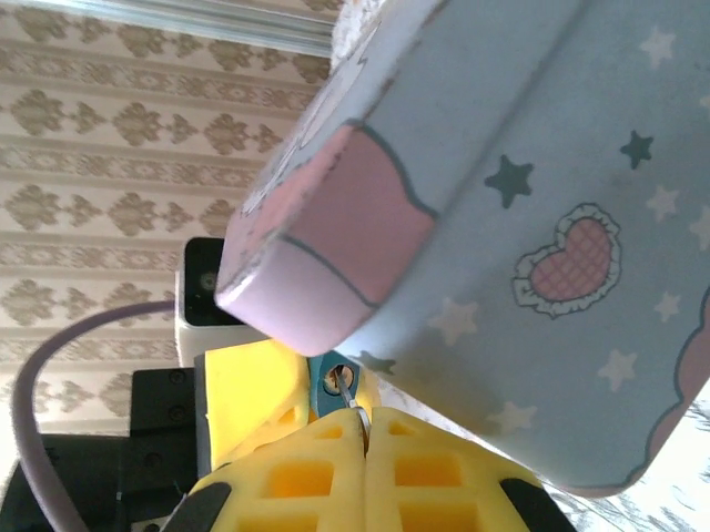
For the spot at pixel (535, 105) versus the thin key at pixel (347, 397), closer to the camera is the spot at pixel (535, 105).
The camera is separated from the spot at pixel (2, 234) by 626 mm.
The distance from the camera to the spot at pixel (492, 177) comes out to 63 mm.
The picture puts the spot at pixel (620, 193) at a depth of 67 mm.
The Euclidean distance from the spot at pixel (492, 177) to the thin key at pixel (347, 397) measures 72 mm.
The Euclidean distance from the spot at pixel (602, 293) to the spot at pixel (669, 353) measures 16 mm.
